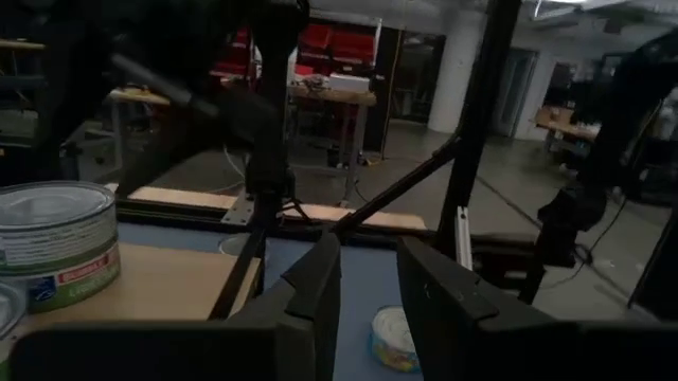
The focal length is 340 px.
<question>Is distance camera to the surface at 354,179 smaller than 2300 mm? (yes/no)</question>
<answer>No</answer>
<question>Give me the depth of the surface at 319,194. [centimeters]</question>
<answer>About 298.6 cm.</answer>
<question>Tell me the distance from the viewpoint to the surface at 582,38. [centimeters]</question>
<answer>Its depth is about 492.2 cm.</answer>
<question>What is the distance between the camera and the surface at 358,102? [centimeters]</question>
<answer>The camera is 248.3 cm from the surface at 358,102.</answer>
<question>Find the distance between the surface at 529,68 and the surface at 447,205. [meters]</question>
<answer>About 5.450 m apart.</answer>
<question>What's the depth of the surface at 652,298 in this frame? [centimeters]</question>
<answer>Approximately 211.2 cm.</answer>
